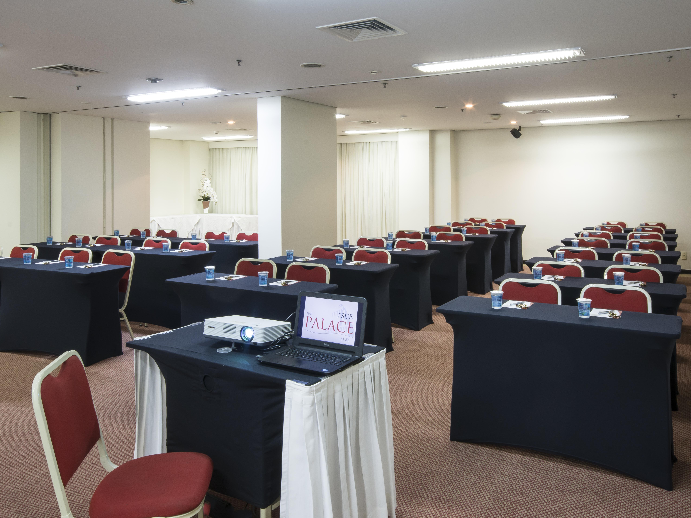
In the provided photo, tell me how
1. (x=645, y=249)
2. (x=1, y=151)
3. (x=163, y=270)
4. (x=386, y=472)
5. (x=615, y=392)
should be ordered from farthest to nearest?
(x=1, y=151), (x=645, y=249), (x=163, y=270), (x=615, y=392), (x=386, y=472)

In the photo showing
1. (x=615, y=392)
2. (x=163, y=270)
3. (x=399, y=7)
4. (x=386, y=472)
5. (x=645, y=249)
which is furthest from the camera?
(x=645, y=249)

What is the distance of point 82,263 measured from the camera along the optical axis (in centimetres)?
562

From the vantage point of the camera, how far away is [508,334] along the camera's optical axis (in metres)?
3.24

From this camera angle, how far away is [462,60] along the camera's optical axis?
6097 mm

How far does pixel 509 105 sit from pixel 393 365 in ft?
20.3

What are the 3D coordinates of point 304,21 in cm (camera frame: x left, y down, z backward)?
(35, -200, -468)

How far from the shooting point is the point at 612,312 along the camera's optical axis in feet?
10.6

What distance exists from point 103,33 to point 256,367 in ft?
13.4

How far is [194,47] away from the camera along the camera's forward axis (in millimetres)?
5498

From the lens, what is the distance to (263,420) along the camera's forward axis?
2.36 metres

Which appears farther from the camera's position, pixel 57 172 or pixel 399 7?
pixel 57 172

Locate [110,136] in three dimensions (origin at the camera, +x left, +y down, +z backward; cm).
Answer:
(470, -245, -1111)

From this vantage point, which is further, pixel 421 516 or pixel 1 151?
pixel 1 151

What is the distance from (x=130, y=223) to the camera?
11667 mm

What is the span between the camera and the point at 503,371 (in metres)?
3.29

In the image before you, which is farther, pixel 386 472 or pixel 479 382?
pixel 479 382

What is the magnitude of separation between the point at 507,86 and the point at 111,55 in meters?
5.06

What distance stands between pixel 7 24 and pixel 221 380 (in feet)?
13.6

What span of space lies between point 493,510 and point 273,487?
3.76ft

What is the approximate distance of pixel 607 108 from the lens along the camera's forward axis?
33.0 ft

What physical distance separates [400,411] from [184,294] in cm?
216

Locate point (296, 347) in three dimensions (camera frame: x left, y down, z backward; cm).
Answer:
(23, 41, -254)
